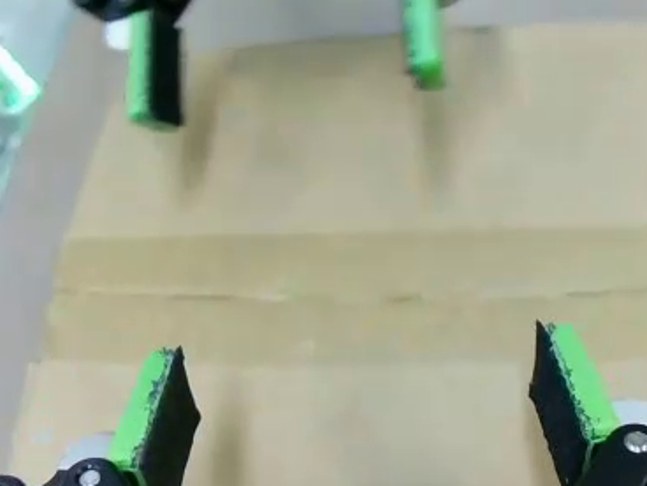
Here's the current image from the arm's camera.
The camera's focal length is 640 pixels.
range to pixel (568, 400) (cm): 11.7
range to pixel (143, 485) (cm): 11.5
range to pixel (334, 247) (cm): 21.7
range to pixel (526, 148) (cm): 22.0
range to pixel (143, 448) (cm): 11.9
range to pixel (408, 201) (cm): 22.0
